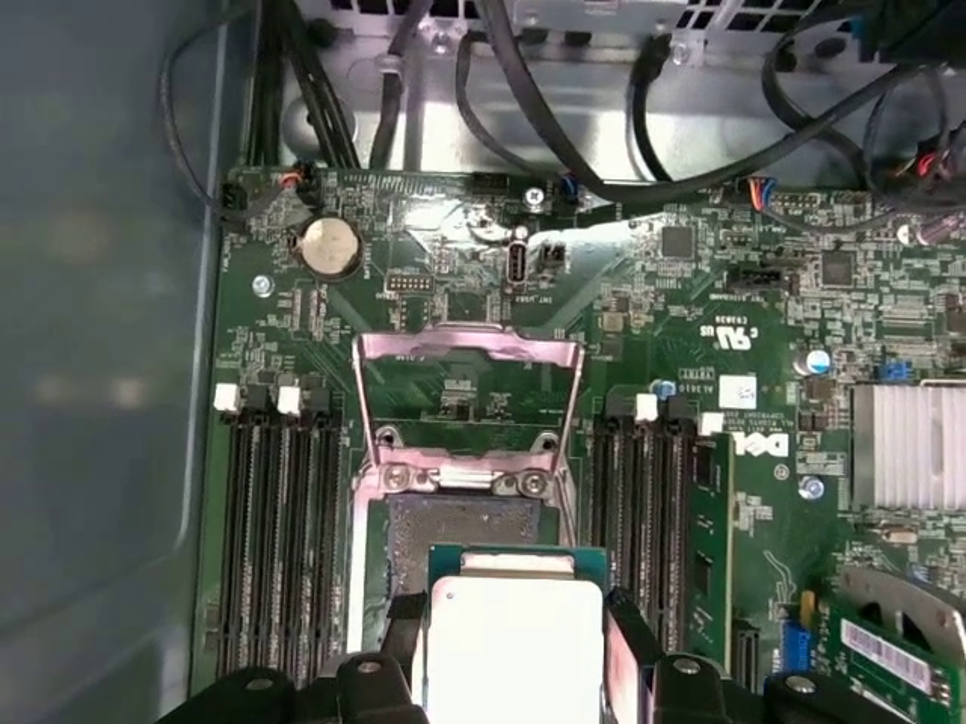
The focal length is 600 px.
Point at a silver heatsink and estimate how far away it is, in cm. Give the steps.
Pixel: (910, 429)
Endpoints: (909, 386), (909, 507)
Apparent size = 507 - 386 = 121 px
Real size ≈ 4.1 cm
Depth = focal length × real size / apparent size = 600 × 4.1 / 121 = 20.3 cm
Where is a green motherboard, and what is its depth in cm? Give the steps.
Pixel: (713, 335)
Endpoints: (210, 429), (853, 429)
Apparent size = 853 - 210 = 643 px
Real size ≈ 22.5 cm
Depth = focal length × real size / apparent size = 600 × 22.5 / 643 = 21.0 cm
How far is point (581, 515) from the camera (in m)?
0.205
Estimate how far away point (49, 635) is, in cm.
13.6
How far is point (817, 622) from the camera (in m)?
0.190
